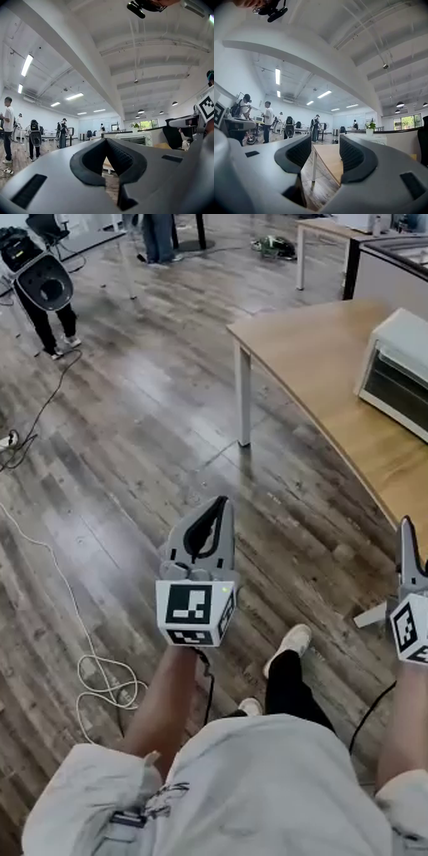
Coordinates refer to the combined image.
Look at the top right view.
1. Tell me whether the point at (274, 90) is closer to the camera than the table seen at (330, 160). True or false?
false
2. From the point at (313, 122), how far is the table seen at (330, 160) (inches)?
128.2 in
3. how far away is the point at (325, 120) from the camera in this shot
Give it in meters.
Around 6.266 m.
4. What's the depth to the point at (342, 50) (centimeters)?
173.0 cm or so.
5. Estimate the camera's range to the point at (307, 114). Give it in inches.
Somewhere near 243.7 in.
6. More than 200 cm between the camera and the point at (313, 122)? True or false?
true
